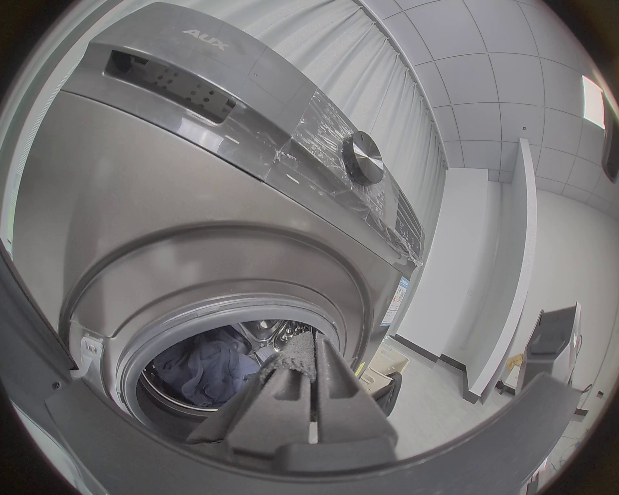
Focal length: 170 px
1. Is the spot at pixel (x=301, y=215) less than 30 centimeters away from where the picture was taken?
yep
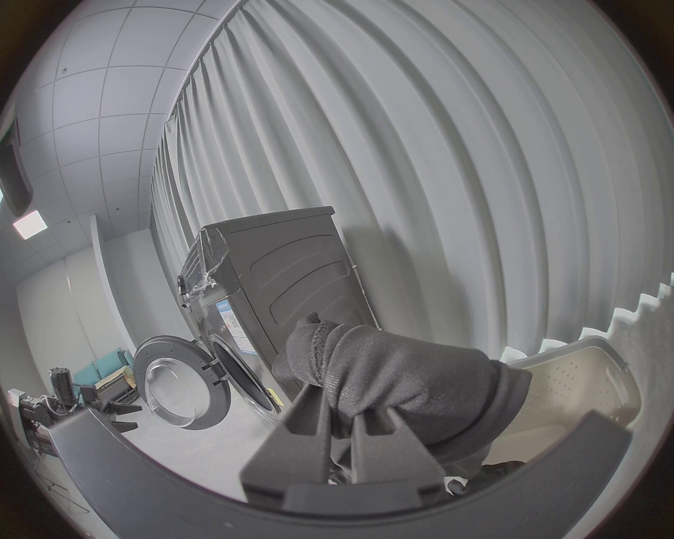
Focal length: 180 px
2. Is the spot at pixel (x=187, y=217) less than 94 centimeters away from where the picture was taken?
nope
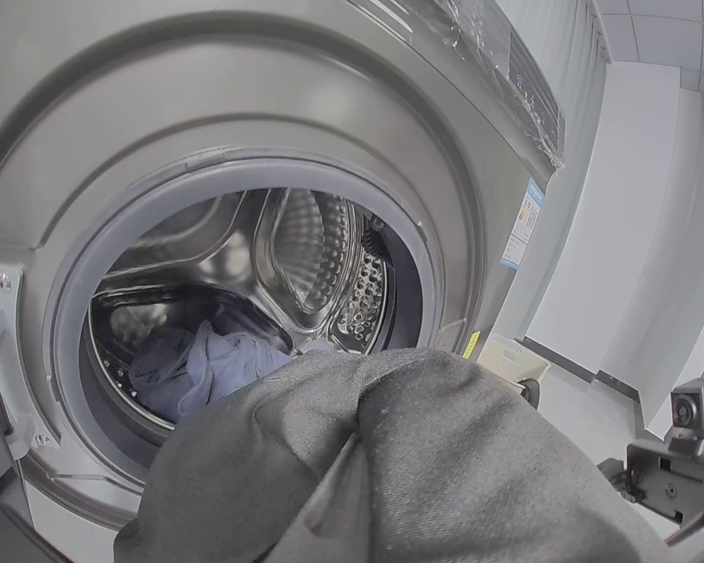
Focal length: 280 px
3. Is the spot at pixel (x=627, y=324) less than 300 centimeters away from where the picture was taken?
yep
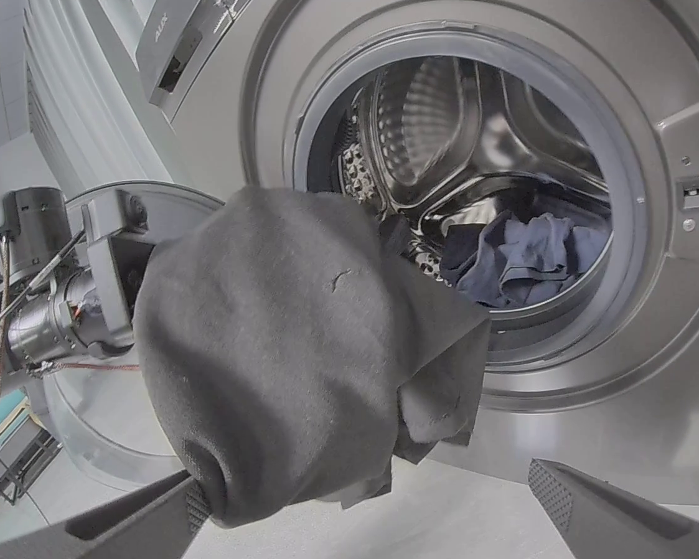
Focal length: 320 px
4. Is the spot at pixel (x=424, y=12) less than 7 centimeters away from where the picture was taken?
nope
